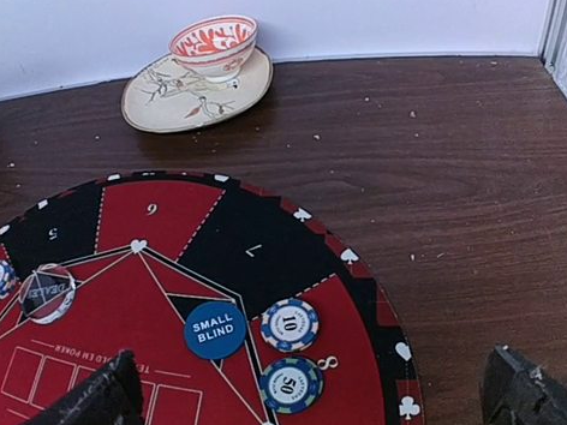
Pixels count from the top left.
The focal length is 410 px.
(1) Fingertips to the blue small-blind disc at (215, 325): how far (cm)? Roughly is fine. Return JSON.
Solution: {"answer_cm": 22}
